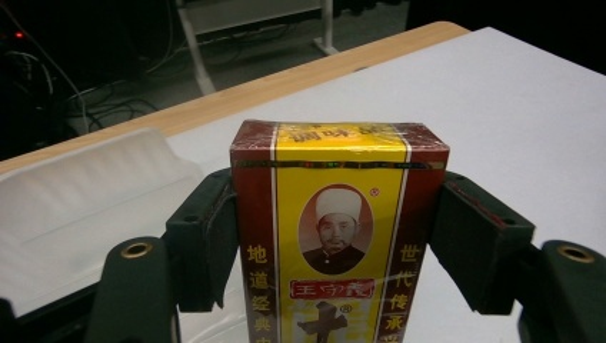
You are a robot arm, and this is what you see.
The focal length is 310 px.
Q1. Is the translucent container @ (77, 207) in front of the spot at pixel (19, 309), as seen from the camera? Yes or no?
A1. No

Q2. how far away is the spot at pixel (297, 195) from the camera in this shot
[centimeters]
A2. Somewhere near 8.2 cm.

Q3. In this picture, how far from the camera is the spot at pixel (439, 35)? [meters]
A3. 0.553 m from the camera.

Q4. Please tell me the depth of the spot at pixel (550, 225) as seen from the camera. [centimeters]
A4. Around 27.6 cm.

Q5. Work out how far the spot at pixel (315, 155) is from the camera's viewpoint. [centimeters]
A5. Its depth is about 7.8 cm.

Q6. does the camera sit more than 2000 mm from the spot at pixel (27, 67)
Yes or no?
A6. No

